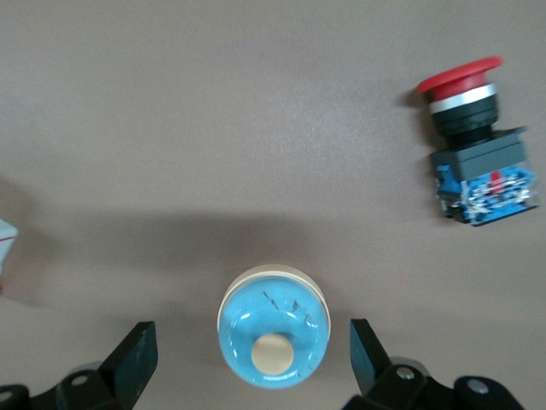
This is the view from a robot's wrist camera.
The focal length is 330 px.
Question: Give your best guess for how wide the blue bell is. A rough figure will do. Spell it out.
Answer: Six centimetres

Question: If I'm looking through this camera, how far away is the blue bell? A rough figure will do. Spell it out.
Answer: Sixteen centimetres

